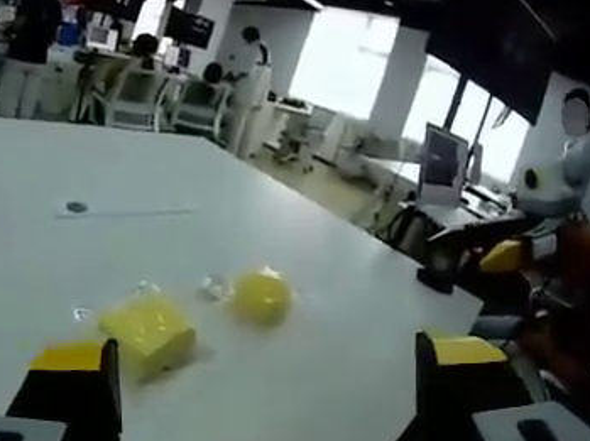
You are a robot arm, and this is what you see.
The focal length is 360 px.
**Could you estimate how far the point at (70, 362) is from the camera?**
7.6 cm

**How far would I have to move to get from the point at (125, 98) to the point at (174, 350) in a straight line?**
258.3 cm

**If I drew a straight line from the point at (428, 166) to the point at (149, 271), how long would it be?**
83.5 cm

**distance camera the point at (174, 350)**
35.8 cm

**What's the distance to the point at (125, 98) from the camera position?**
240.7 cm

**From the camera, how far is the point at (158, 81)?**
250.5 cm

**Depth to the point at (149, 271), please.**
50.2 cm

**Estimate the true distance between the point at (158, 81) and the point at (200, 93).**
71.0 cm

